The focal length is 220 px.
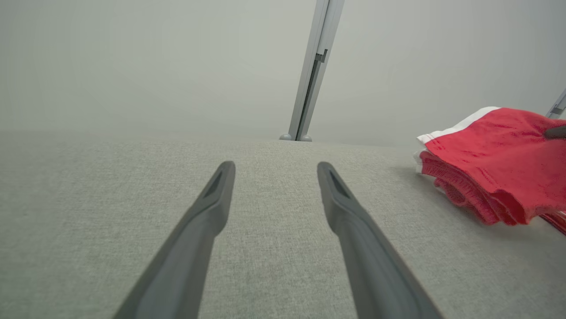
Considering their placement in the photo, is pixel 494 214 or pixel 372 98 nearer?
pixel 494 214

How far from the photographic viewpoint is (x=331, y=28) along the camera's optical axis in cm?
55.6

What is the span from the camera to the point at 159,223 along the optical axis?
18.4 centimetres

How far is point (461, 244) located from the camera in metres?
0.22

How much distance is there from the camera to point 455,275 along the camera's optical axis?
18.5 cm

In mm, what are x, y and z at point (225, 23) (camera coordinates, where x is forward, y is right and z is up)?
(508, -134, 310)

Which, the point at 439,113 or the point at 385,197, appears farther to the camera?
the point at 439,113

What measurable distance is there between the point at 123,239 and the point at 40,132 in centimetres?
26.9

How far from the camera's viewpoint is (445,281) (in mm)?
180

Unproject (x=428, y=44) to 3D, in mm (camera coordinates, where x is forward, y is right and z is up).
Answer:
(622, 434, 324)

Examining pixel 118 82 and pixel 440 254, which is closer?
pixel 440 254

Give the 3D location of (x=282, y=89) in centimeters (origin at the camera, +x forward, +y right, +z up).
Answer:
(61.6, 0.2, 18.3)

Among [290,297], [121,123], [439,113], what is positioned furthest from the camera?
[439,113]

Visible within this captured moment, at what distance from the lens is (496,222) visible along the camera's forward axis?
0.24 meters

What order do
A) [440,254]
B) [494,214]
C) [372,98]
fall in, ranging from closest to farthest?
[440,254] → [494,214] → [372,98]

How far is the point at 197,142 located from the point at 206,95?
0.987ft

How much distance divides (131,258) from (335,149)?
1.038ft

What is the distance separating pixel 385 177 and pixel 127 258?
0.31 meters

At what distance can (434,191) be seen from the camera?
0.30 metres

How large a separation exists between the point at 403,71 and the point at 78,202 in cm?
78.5

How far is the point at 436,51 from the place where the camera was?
0.64m

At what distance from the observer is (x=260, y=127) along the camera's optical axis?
0.66m

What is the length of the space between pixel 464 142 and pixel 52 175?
48.5 centimetres
